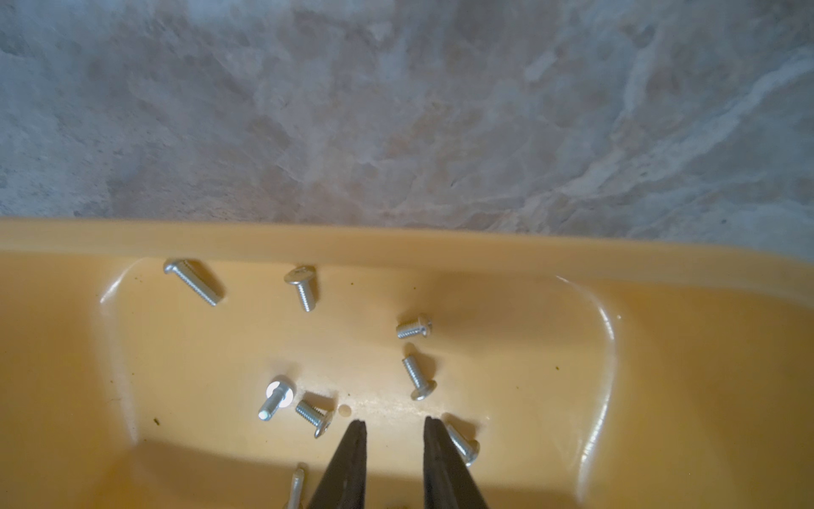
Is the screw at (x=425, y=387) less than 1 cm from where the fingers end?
no

